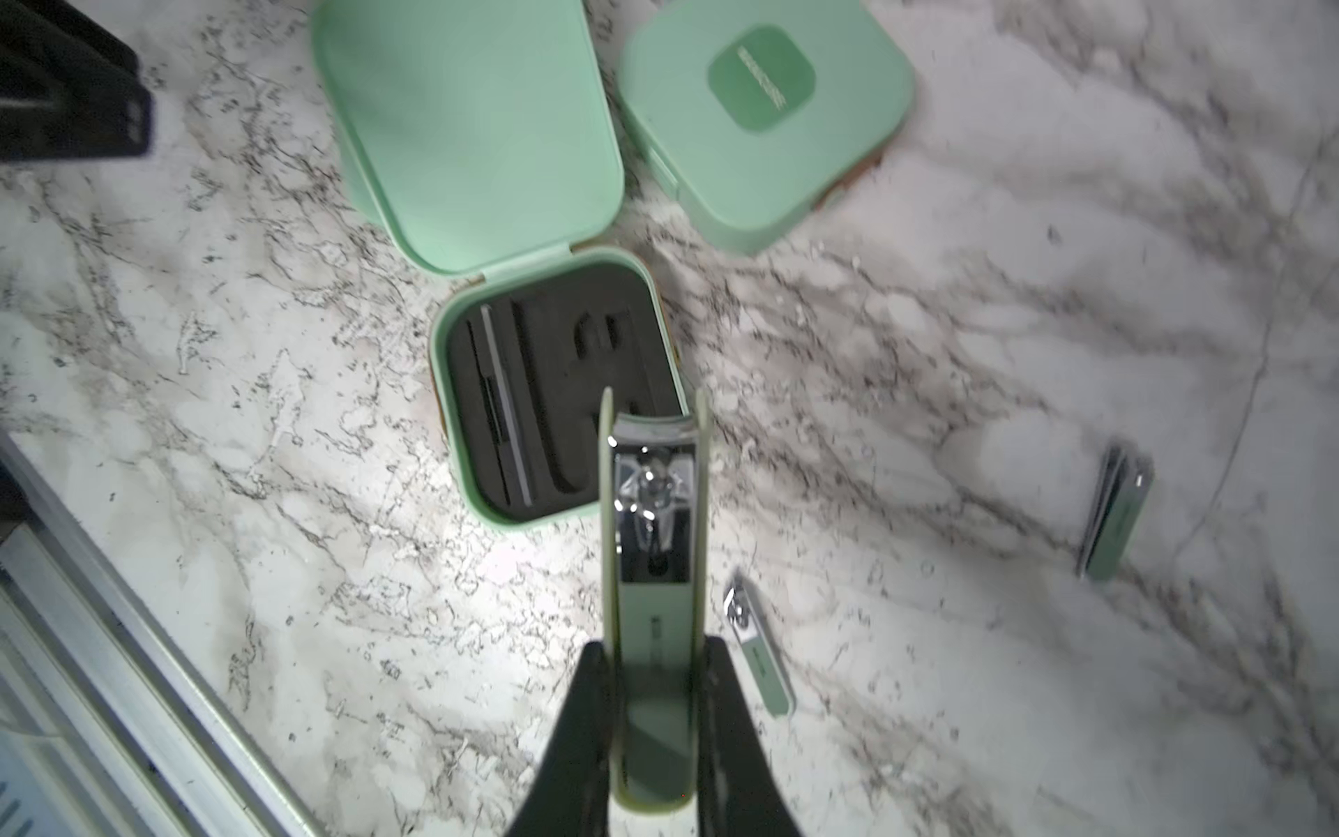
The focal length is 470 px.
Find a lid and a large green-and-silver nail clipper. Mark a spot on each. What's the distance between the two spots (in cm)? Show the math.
Lid: pixel (462, 85), depth: about 20.5 cm
Large green-and-silver nail clipper: pixel (653, 451), depth: about 7.9 cm
Offset in the image plane: about 16.1 cm
Depth offset = 20.5 - 7.9 = 12.6 cm
Total distance = sqrt(offset in the image plane^2 + depth offset^2) = sqrt(16.1^2 + 12.6^2) = 20.4 cm
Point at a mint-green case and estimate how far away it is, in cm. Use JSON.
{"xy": [764, 91], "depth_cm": 20.9}
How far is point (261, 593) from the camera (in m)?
0.229
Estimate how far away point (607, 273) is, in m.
0.215
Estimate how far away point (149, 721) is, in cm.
22.7
